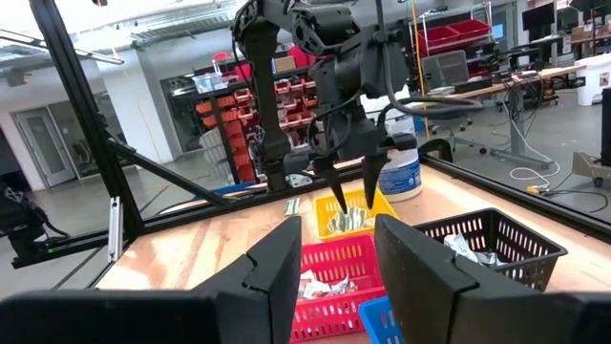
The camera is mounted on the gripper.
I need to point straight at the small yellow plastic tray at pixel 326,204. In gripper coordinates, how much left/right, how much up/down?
right by 22 millimetres and down by 180 millimetres
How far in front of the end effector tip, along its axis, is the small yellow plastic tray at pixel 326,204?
~388 millimetres
